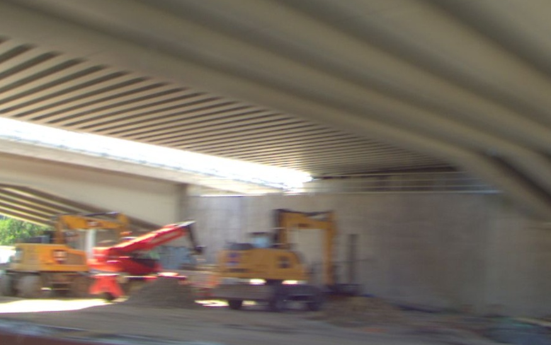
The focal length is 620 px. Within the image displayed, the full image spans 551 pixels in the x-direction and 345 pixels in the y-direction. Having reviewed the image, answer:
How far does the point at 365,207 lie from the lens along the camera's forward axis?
1258 inches

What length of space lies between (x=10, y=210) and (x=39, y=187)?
1034 centimetres

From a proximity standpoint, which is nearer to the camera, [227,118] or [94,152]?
[227,118]

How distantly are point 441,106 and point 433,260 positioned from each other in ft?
57.1

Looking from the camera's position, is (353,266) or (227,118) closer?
(227,118)

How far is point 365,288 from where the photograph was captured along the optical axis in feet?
103

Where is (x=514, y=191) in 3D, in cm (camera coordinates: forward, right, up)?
(2360, 898, -71)

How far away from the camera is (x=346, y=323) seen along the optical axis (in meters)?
18.9

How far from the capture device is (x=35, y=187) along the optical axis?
32.3 metres

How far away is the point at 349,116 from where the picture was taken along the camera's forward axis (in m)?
17.0

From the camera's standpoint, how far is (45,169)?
32.6 metres

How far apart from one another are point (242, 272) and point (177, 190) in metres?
15.9

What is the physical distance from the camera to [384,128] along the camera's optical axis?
1810 centimetres

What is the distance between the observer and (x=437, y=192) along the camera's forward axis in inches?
1190

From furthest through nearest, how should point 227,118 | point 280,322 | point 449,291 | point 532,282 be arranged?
point 449,291 → point 532,282 → point 227,118 → point 280,322

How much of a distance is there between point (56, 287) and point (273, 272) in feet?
42.9

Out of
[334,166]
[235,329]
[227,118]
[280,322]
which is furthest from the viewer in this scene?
[334,166]

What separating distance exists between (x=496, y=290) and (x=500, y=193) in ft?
20.0

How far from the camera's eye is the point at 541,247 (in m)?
27.5

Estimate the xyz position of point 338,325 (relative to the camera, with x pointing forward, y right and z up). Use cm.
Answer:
(1872, 194, -450)

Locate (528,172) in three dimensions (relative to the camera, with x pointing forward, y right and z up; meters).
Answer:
(21.23, 8.51, -0.04)

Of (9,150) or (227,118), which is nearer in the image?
(227,118)

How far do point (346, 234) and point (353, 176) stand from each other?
9.68 ft
